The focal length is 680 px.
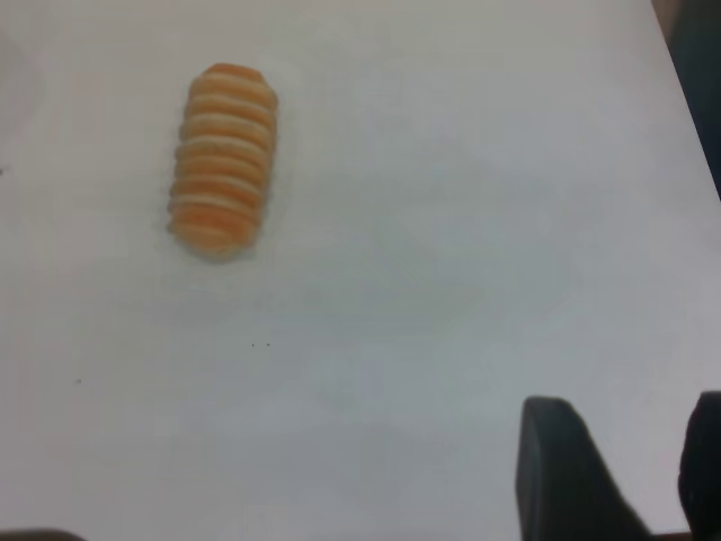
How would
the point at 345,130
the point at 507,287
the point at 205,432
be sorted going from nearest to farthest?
the point at 205,432
the point at 507,287
the point at 345,130

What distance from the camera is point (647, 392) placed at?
43.1 cm

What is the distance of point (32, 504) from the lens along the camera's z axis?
39.5cm

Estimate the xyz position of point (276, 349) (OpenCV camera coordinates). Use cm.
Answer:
(-5.0, 4.7, 43.7)

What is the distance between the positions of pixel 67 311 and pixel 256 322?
4.80 inches

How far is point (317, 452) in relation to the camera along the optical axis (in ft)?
1.346

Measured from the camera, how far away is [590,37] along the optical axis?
55.7cm

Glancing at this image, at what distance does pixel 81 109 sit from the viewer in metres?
0.516

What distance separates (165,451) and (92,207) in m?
0.181

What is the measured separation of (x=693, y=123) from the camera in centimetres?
52.2

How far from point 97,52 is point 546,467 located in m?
0.536

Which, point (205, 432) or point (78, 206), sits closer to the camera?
point (205, 432)

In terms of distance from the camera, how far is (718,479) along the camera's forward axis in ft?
0.382

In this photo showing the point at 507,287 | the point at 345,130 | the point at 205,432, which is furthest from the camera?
the point at 345,130

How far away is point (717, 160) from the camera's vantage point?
526mm

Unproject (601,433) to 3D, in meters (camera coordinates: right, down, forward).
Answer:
(0.150, 0.096, 0.420)

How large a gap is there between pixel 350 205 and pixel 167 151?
14.1 centimetres

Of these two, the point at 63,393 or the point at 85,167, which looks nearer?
the point at 63,393

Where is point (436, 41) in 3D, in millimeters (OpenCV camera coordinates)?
(66, -189, 553)

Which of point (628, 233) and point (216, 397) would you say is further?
point (628, 233)

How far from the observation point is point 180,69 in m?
0.535

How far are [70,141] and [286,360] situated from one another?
0.234m

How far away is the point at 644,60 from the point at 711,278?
0.630ft
